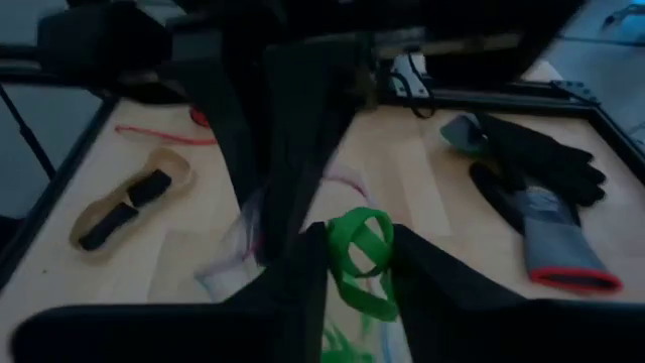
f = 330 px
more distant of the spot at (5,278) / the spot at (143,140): The spot at (143,140).
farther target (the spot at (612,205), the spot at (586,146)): The spot at (586,146).
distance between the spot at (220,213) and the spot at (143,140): 6.1 inches.
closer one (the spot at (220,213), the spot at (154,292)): The spot at (154,292).
